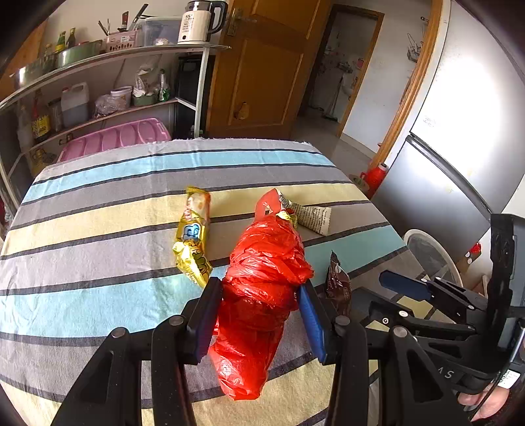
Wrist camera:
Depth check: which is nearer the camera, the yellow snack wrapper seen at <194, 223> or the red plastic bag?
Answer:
The red plastic bag, I think.
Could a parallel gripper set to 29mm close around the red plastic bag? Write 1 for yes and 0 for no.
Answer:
0
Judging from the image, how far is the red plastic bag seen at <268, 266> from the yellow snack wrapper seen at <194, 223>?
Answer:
Best guess: 97mm.
